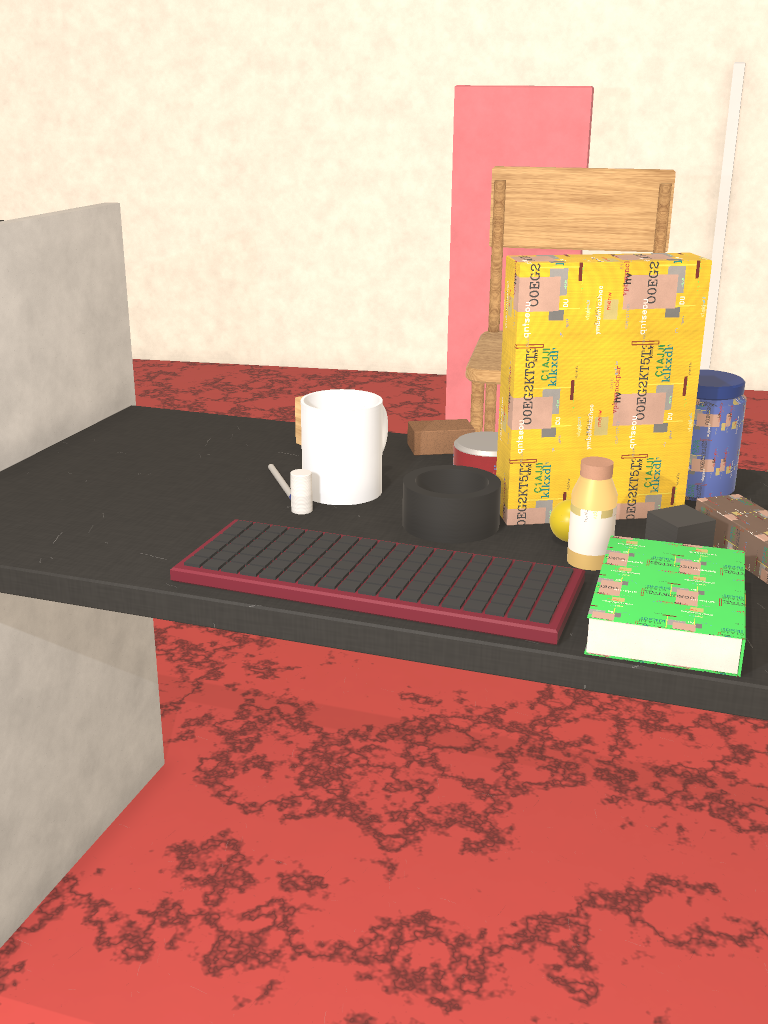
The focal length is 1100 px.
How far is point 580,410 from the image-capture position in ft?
3.62

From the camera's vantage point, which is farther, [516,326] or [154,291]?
[154,291]

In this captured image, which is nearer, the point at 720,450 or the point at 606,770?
the point at 720,450

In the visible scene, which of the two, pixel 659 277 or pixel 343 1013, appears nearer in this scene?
pixel 659 277

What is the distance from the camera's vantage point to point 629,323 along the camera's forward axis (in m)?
1.08

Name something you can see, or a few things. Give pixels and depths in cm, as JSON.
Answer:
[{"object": "box", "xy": [436, 435], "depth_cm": 134.4}]

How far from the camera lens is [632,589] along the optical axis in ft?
3.02

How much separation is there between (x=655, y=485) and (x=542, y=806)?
722mm

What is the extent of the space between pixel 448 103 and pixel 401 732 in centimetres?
264.1

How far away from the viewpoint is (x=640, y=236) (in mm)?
2571

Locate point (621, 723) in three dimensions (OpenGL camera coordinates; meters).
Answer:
(0.413, -0.368, -1.904)

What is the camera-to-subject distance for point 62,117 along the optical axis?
13.315 feet

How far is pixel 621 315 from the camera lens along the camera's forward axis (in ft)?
3.52

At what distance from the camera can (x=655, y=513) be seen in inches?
41.35

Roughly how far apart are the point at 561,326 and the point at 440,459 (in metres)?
0.31

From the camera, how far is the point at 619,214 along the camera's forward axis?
2.56 m

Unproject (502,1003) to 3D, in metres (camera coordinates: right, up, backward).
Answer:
(0.143, -0.594, -1.325)

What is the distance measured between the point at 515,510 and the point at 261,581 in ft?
0.98
